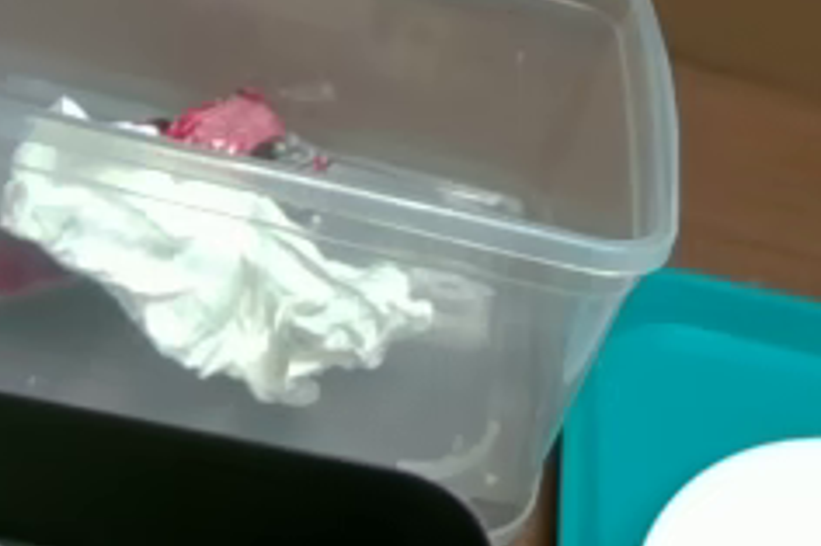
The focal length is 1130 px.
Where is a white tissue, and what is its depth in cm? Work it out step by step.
Location: (273, 314)
Opposite edges: (16, 171), (376, 361)
Size in pixels = √((376 - 16)² + (361 - 171)²) = 407 px
True size ≈ 9.2 cm
Distance = focal length × true size / size in pixels = 1130 × 9.2 / 407 = 25.5 cm
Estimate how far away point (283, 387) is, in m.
0.286
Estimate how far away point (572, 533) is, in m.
0.308
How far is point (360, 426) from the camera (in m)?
0.293
